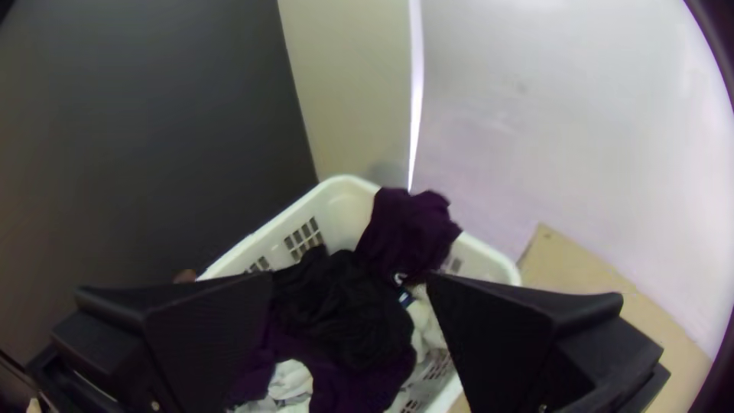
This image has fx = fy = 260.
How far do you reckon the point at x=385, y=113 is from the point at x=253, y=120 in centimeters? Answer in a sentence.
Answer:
The vector from the point at x=385, y=113 to the point at x=253, y=120 has a length of 49.7 cm.
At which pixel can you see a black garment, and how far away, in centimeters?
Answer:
x=336, y=307, 45.6 cm
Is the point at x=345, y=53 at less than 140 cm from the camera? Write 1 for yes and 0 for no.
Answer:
1
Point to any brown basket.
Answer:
I can't spot any brown basket.
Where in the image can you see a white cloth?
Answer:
x=290, y=382
